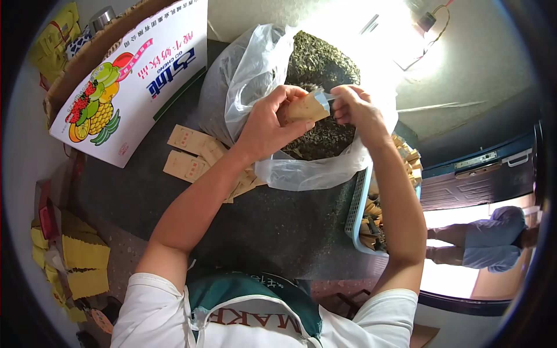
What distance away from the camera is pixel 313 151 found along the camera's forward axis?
317 millimetres

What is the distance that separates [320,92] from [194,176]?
27.9 cm

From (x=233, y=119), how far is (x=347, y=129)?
0.745ft

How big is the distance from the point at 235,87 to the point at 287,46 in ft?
0.392

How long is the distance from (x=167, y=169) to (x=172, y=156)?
0.030 meters

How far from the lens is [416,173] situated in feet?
1.352

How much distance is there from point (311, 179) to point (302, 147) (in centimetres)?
6.9

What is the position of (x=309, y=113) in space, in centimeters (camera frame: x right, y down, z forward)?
(4.9, -7.7, 24.6)

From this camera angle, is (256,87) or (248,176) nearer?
(256,87)

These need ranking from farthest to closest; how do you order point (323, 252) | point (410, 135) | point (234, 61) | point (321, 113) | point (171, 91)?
point (410, 135)
point (323, 252)
point (171, 91)
point (234, 61)
point (321, 113)

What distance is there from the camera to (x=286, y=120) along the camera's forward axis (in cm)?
28.2

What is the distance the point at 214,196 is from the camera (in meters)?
0.267

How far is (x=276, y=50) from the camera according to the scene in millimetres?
257

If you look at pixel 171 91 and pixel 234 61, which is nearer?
pixel 234 61

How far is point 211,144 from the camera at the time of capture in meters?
0.359

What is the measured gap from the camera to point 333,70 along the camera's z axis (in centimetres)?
32.1

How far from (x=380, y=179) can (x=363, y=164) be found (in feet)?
0.194

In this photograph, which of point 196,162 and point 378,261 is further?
point 378,261

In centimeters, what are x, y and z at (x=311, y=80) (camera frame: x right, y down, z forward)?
(7.6, -18.2, 34.1)

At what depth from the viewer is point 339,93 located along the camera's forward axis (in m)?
0.285

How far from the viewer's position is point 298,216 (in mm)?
396

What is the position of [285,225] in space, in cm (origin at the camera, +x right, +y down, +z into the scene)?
(2.3, 13.2, 38.4)

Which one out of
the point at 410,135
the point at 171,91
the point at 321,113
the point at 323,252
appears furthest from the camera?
the point at 410,135
